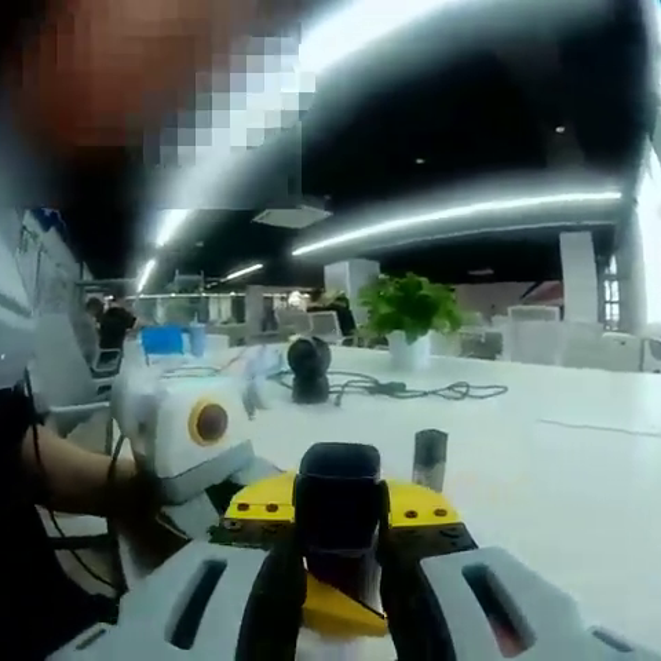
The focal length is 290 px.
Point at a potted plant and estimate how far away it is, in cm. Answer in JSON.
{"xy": [409, 306], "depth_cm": 86.5}
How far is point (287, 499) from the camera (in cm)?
8.4
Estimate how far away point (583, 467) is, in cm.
25.6
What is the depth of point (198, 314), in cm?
500.4
